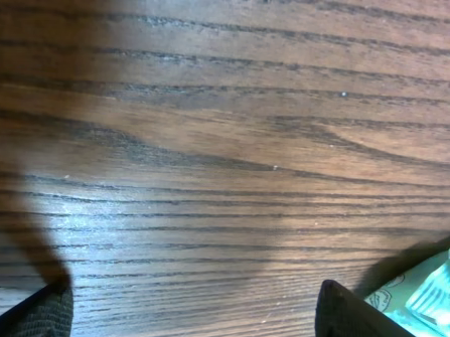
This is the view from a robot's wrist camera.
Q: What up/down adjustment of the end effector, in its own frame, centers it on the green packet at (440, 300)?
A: 3.6cm down
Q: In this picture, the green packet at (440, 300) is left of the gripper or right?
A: right
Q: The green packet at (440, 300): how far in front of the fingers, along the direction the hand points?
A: 3.3cm
